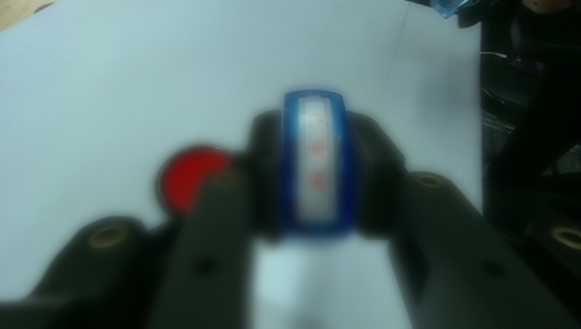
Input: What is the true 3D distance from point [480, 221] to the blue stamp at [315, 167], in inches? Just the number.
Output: 2
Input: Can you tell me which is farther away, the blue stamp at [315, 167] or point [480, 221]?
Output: blue stamp at [315, 167]
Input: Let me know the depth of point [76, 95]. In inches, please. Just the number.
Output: 11
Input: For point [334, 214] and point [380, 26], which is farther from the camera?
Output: point [380, 26]
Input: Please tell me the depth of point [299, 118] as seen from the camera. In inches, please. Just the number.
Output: 4
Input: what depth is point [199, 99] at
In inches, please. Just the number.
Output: 11
